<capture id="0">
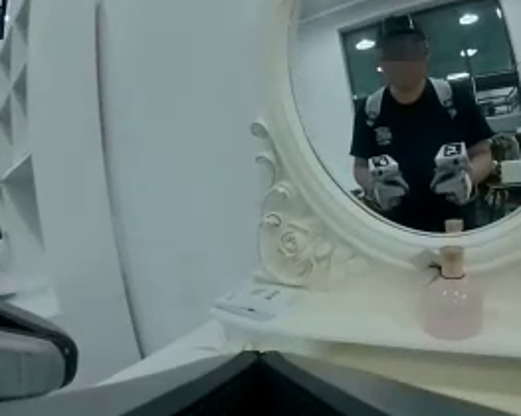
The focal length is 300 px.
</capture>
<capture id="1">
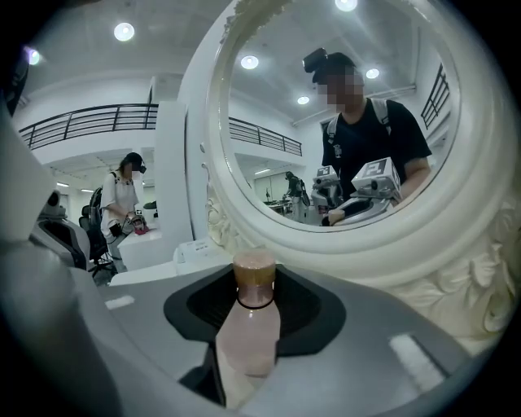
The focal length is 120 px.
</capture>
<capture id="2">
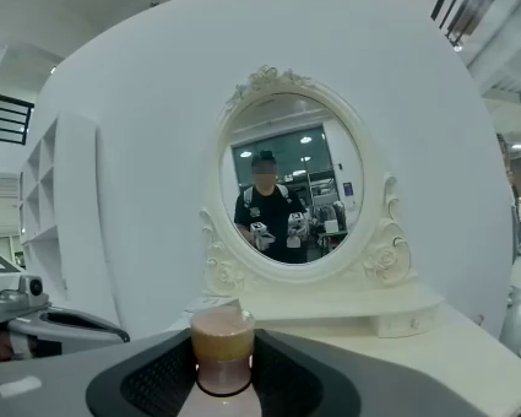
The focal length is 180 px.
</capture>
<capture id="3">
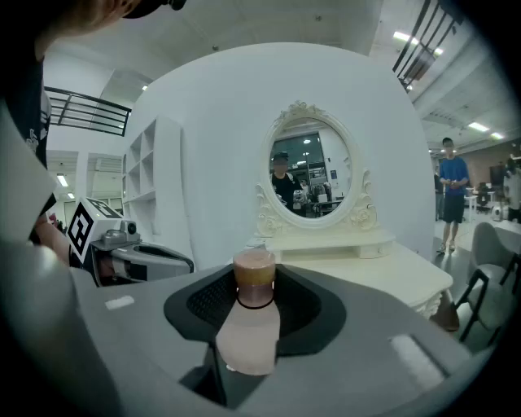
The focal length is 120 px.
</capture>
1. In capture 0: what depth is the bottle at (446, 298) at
The camera is separated from the bottle at (446, 298) by 31.4 cm.
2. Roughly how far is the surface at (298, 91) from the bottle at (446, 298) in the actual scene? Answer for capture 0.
distance from the surface at (298, 91) to the bottle at (446, 298) is roughly 40.2 cm
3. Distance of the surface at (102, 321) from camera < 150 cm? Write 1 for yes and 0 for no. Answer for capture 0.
1
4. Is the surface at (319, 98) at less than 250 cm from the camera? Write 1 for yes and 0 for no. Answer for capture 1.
0
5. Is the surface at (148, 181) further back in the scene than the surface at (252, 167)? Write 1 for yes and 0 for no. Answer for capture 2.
1
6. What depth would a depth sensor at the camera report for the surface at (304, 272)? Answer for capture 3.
The image puts the surface at (304, 272) at a depth of 8.2 cm.
